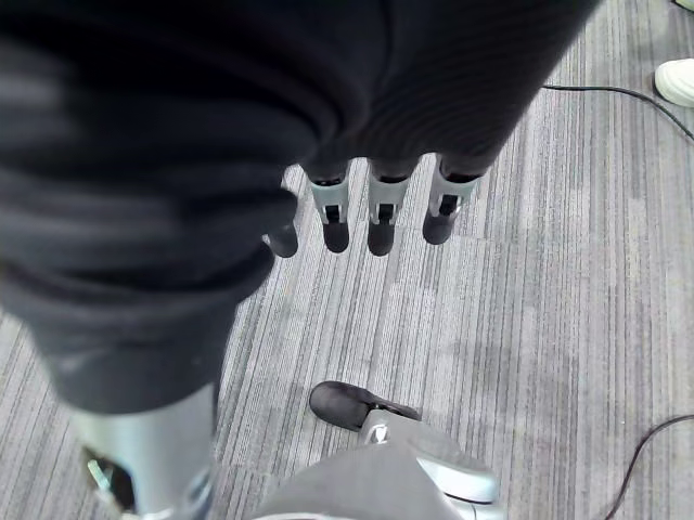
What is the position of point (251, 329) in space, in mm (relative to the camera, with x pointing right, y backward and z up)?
(-146, -624, -96)

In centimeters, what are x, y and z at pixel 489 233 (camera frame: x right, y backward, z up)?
(30.5, -65.2, 8.5)

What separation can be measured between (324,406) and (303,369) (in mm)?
81

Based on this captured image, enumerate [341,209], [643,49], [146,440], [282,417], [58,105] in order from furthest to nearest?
[643,49] > [282,417] > [341,209] > [146,440] > [58,105]

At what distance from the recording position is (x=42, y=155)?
46mm

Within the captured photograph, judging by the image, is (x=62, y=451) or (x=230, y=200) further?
(x=62, y=451)

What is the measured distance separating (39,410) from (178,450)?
2.503 ft

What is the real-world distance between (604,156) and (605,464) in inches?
22.44

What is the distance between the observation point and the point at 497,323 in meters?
0.612

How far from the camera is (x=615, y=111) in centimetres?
69.9

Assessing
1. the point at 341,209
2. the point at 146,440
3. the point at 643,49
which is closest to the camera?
the point at 146,440

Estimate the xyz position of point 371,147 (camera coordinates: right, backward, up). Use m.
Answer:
(0.011, -0.095, 0.036)

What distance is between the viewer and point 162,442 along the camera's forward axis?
0.071 m

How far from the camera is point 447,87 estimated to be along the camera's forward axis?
72 mm

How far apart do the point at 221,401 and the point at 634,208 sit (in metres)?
0.852

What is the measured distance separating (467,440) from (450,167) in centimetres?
56.9

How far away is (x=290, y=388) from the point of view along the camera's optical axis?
60.0 centimetres

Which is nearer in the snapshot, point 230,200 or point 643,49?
point 230,200

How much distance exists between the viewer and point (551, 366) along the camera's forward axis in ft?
1.931

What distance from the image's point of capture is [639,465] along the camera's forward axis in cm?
54.4

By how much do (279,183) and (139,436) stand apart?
0.057 meters

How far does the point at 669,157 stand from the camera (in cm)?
66.6

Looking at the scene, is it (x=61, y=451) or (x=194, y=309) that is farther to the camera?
(x=61, y=451)
